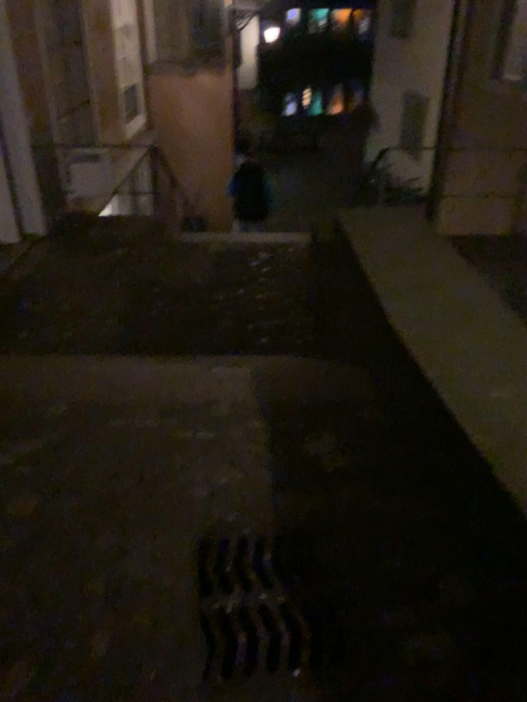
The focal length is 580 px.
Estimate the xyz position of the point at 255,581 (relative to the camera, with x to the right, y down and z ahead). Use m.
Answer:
(-0.02, 0.68, 1.67)

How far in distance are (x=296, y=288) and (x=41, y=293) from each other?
83.2 inches

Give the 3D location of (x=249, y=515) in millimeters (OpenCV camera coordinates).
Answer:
(-40, 551, 1870)

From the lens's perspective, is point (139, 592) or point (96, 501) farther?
point (96, 501)

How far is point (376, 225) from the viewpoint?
3.19 meters

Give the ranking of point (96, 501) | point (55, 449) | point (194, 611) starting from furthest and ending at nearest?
point (55, 449) > point (96, 501) > point (194, 611)

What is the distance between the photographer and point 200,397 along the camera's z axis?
241cm

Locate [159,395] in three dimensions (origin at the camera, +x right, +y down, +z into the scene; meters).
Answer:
(-0.43, 0.21, 2.42)

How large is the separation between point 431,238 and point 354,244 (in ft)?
1.49

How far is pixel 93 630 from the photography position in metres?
1.48

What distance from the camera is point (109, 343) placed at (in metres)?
4.07

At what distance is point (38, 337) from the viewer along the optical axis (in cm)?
408

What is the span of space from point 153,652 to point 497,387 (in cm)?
126

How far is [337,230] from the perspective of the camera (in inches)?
124

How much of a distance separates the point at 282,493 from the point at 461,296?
1152 mm

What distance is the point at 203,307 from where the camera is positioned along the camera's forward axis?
4590 millimetres

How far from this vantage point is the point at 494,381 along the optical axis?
1876 millimetres

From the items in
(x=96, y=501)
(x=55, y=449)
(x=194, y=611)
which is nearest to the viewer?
(x=194, y=611)

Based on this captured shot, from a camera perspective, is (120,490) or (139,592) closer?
(139,592)

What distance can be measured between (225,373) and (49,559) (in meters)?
1.11

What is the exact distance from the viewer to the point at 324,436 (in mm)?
2191

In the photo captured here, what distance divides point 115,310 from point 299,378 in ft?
7.86
